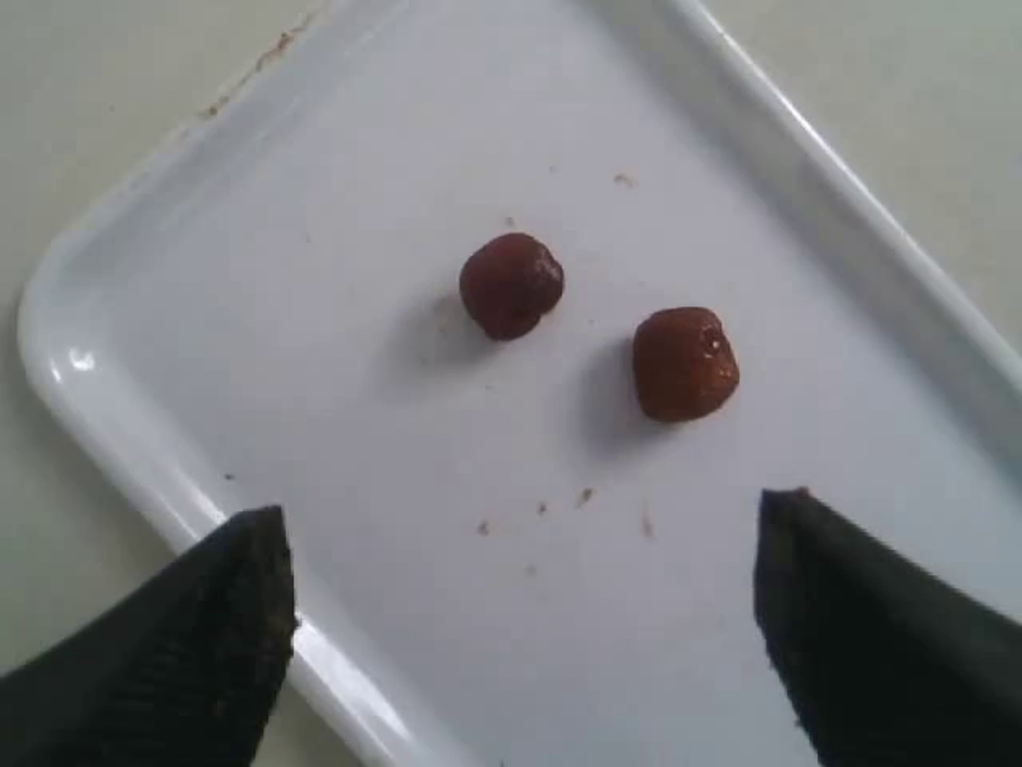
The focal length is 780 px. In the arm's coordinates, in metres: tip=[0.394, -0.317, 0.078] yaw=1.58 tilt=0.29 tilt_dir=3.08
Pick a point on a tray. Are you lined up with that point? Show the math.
Tray: at (246, 334)
Where the gripper would land: (505, 440)
Offset right in the picture: about -0.071 m
Offset up in the picture: about 0.028 m
Picture right, in the arm's axes = (cos(yaw), sin(yaw)) = (cos(1.58), sin(1.58)) = (-0.009, 1.000)
Picture up, in the arm's axes = (-sin(yaw), cos(yaw)) = (-1.000, -0.009)
Move = offset right * picture right + offset up * picture up = -0.071 * (-0.009, 1.000) + 0.028 * (-1.000, -0.009) = (-0.027, -0.071) m
New position = tip + move = (0.394, -0.317) + (-0.027, -0.071) = (0.367, -0.388) m
Distance to move = sqrt((-0.027)^2 + (-0.071)^2) = 0.076 m
Lined up (within 0.02 m)? 0.076 >= 0.02, so no
